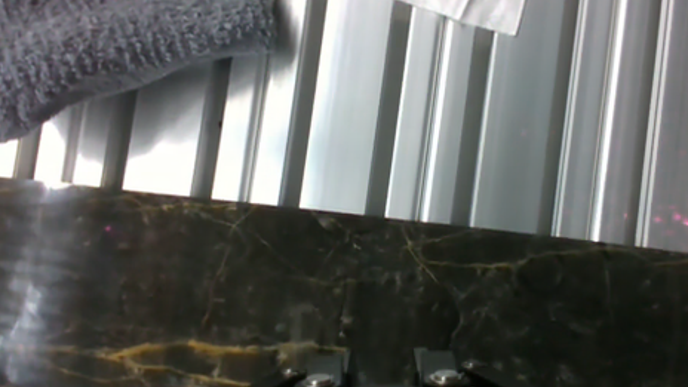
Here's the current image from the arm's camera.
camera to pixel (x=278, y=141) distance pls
It's about 31 cm away.
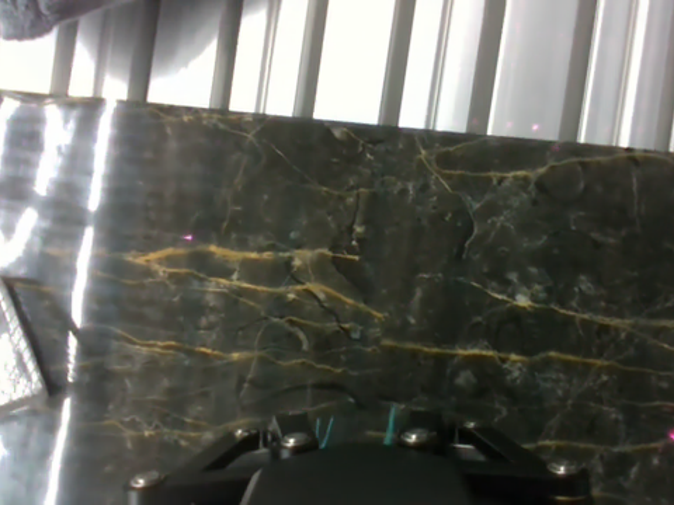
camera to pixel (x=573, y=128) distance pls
It's about 27 cm away.
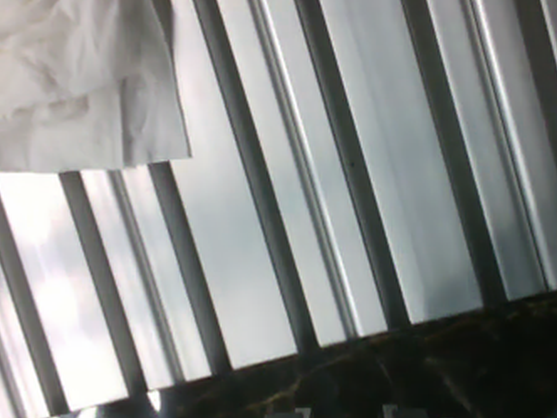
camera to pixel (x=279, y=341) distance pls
It's about 32 cm away.
